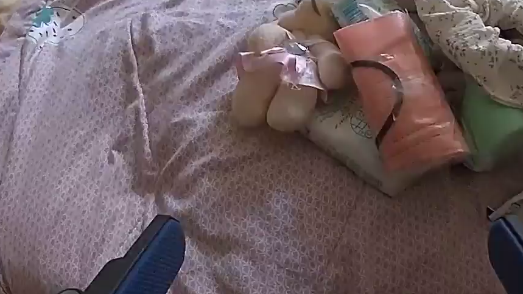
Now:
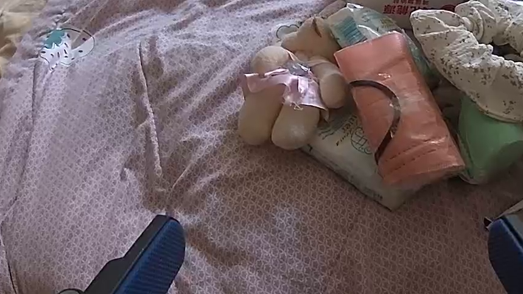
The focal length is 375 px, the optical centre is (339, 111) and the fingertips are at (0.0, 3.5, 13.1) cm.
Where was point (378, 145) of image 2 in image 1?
[379, 128]
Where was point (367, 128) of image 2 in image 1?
[368, 111]
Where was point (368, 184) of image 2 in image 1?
[367, 170]
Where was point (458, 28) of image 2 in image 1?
[465, 10]
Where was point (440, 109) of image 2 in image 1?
[444, 92]
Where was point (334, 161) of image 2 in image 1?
[332, 144]
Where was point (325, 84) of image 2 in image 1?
[324, 63]
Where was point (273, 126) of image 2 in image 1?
[269, 107]
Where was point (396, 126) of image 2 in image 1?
[399, 109]
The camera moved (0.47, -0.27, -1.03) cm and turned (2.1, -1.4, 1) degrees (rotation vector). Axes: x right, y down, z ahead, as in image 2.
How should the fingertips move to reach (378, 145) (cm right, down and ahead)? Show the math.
Same point in image 1: (379, 128)
Lens distortion: small
With the camera's turn undone = (379, 128) rotated by (-2.1, 1.4, -1) degrees = (389, 141)
Disparity in x = 389 - 378 = 11 px
Pixels from centre = 389 - 339 = 50 px
Depth = (focal length · move right - pixels from centre · move ahead) / disparity = (375 · 0.47 - 50 · (-1.03)) / 11 = (176.25 - (-51.5)) / 11 = 227.75 / 11 = 20.7 cm
Right of the camera = (x - centre x) · depth / focal length = (378 - 339) · 20.7 / 375 = 2.2 cm
Down from the camera = (y - centre y) · depth / focal length = (145 - 111) · 20.7 / 375 = 1.9 cm
Offset = (right, down, depth) - fingertips = (2.2, 1.9, 20.7) - (0.0, 3.5, 13.1) = (2.2, -1.6, 7.6) cm
Between the fingers? no
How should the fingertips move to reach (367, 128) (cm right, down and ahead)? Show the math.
Same point in image 1: (368, 111)
Lens distortion: small
With the camera's turn undone = (368, 111) rotated by (-2.1, 1.4, -1) degrees = (377, 124)
Disparity in x = 377 - 367 = 10 px
Pixels from centre = 377 - 339 = 38 px
Depth = (focal length · move right - pixels from centre · move ahead) / disparity = (375 · 0.47 - 38 · (-1.03)) / 10 = (176.25 - (-39.14)) / 10 = 215.39 / 10 = 21.5 cm
Right of the camera = (x - centre x) · depth / focal length = (367 - 339) · 21.5 / 375 = 1.6 cm
Down from the camera = (y - centre y) · depth / focal length = (128 - 111) · 21.5 / 375 = 1.0 cm
Offset = (right, down, depth) - fingertips = (1.6, 1.0, 21.5) - (0.0, 3.5, 13.1) = (1.6, -2.5, 8.4) cm
Between the fingers? no
